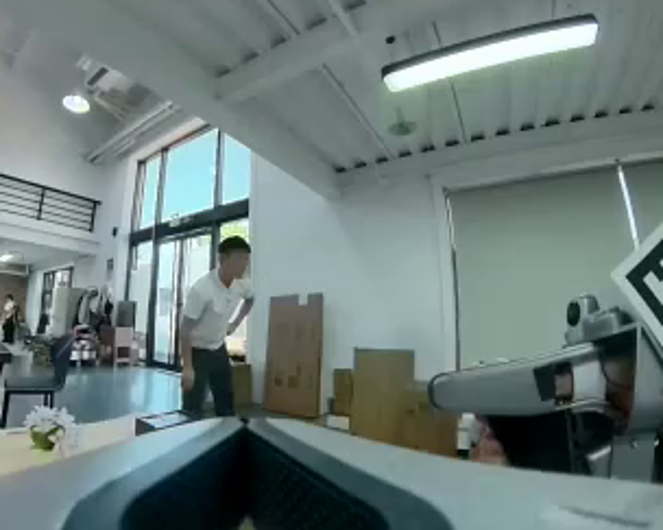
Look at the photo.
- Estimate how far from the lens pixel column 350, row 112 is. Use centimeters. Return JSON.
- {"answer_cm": 252}
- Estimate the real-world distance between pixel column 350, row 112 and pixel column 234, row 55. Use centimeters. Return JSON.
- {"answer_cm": 105}
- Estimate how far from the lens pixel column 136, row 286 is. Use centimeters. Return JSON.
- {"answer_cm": 541}
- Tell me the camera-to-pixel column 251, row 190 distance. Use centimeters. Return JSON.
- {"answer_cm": 415}
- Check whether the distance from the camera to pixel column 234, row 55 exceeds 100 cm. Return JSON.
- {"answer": true}
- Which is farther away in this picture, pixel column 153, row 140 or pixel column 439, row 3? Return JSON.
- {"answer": "pixel column 153, row 140"}
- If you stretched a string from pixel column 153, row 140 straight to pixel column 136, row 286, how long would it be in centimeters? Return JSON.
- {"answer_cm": 286}
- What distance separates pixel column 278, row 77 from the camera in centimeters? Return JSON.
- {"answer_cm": 178}
